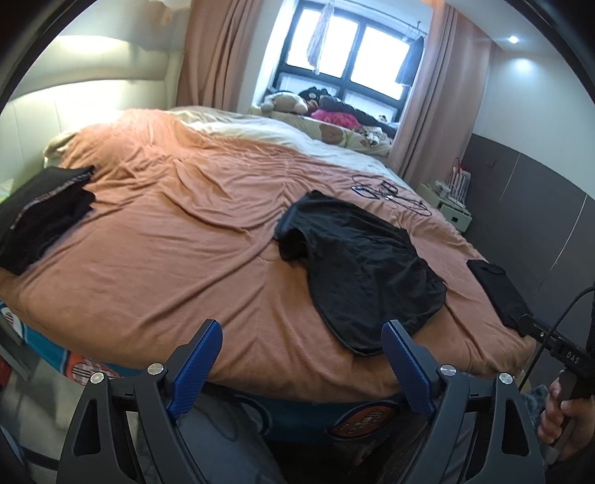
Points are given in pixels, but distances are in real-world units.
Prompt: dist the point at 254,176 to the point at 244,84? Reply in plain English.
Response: As the crow flies, the point at 254,176 to the point at 244,84 is 122.5 cm.

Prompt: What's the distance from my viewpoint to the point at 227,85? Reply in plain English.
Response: Along the camera's viewing axis, the point at 227,85 is 123.6 cm out.

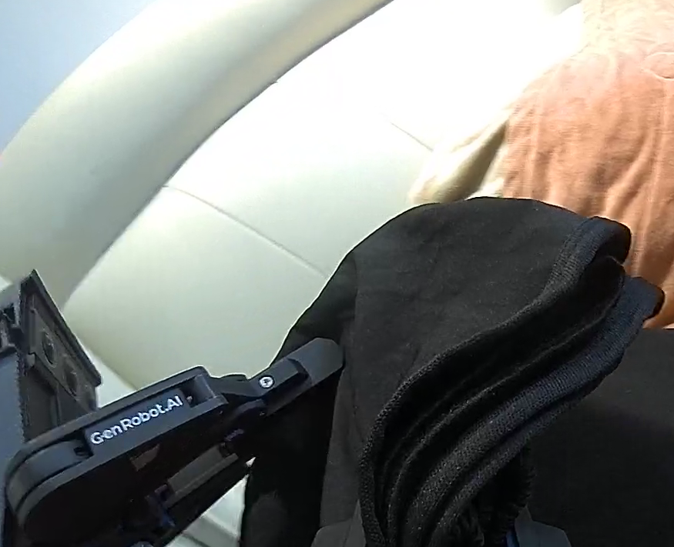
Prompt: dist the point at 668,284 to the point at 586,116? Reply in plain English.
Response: As the crow flies, the point at 668,284 to the point at 586,116 is 15.7 cm.

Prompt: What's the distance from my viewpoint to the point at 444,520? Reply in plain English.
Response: Along the camera's viewing axis, the point at 444,520 is 7.5 cm out.

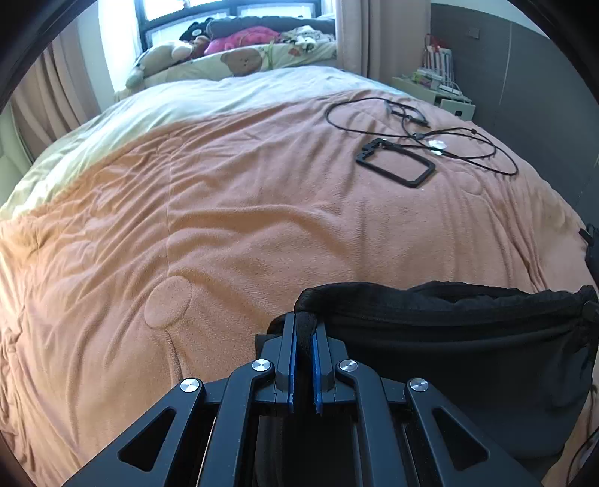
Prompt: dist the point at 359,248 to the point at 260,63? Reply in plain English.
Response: As the crow flies, the point at 359,248 to the point at 260,63 is 117.0 cm.

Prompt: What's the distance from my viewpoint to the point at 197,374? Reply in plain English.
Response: Along the camera's viewing axis, the point at 197,374 is 14.4 cm out.

